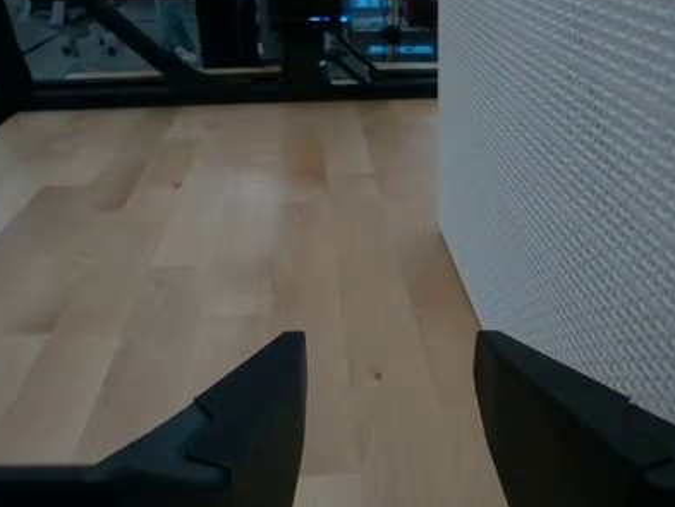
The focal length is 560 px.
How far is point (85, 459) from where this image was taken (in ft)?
0.832

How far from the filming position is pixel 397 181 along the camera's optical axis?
509 millimetres

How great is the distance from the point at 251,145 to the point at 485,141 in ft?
1.134

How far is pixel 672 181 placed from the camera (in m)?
0.139

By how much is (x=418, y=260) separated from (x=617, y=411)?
32.6 centimetres

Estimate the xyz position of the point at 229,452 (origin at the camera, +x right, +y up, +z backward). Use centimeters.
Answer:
(-1.2, -2.2, -6.1)

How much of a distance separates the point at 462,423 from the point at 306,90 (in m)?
0.538

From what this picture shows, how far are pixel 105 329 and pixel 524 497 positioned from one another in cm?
30.0

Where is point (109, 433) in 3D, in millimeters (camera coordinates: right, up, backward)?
(-110, -87, -266)

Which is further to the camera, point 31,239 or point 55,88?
point 55,88

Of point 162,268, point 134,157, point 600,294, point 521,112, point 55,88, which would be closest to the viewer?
point 600,294

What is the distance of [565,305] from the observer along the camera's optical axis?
0.208 m

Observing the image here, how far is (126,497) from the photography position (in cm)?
3.6

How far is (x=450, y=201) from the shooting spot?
15.23 inches

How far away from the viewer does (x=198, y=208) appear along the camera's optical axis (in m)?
0.465

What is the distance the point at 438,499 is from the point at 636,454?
196 mm

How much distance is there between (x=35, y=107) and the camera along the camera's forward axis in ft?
2.291

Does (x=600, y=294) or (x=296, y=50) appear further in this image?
(x=296, y=50)

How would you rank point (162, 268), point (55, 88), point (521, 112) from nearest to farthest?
point (521, 112), point (162, 268), point (55, 88)

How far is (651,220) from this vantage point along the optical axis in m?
0.149

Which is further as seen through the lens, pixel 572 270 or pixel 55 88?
pixel 55 88

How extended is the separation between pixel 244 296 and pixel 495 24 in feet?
0.705

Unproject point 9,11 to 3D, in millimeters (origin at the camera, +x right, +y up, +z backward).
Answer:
(-382, 282, -643)
